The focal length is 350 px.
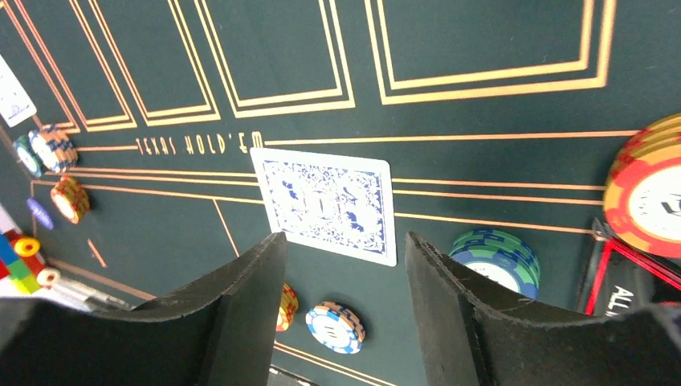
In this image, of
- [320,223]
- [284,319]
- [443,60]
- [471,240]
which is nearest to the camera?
[443,60]

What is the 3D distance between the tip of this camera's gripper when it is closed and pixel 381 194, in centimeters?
4.2

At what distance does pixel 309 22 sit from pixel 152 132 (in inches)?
6.27

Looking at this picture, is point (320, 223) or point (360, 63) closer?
point (360, 63)

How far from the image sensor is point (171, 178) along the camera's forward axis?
10.35 inches

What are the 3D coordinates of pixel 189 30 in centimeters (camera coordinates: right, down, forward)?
(-8.3, -8.8, 18.2)

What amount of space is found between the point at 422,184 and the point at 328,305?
0.385ft

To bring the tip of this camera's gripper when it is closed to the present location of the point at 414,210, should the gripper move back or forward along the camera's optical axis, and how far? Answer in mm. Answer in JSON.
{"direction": "forward", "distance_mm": 20}

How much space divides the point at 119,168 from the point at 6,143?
0.230 metres

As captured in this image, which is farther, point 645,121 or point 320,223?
point 320,223

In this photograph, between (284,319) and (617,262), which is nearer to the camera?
(617,262)

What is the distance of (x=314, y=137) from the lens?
0.177m

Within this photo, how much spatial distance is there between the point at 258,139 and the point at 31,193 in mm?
440

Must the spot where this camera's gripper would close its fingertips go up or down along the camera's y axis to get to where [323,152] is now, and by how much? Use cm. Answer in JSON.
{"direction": "up", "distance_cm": 4.9}

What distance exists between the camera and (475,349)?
68 mm

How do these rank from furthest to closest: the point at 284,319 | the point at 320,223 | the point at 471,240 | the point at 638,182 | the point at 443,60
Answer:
the point at 284,319 > the point at 320,223 > the point at 471,240 > the point at 443,60 > the point at 638,182

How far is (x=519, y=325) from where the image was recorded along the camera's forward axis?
2.02 inches

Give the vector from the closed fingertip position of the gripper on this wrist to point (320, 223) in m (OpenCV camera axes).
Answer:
(-0.013, -0.011, 0.057)

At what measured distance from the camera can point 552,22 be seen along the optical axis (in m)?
0.108

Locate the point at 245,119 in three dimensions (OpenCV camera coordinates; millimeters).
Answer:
(-57, -44, 195)

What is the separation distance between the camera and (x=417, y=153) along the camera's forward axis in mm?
153

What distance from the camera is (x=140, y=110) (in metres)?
0.239

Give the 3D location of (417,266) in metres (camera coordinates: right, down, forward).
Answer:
(0.025, 0.025, 0.125)

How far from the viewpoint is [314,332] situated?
0.804ft

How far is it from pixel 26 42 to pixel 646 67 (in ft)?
1.266

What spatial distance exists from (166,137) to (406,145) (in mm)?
175

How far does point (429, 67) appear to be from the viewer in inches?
5.23
